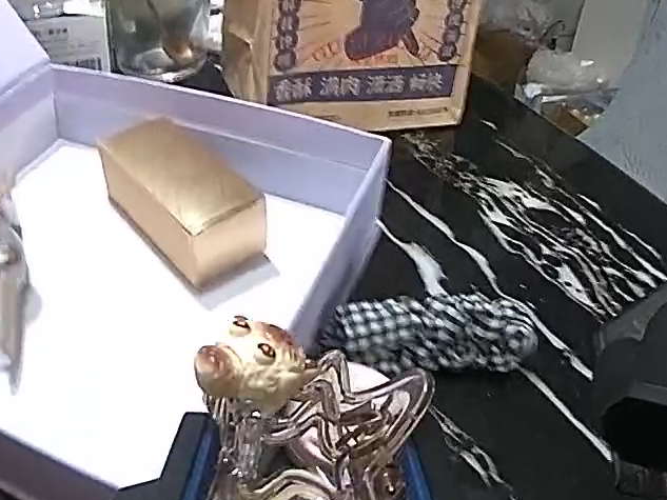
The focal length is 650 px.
Can you confirm whether the gold bar-shaped box seen at (x=183, y=211) is narrower than 30 mm? (yes/no)

No.

As the image shows it, is the gold bar-shaped box seen at (x=183, y=211) left or right of the checked scrunchie?

Left.

On the screen, to get to the checked scrunchie, which vertical direction does the gold bar-shaped box seen at (x=183, y=211) need to take?

Down.

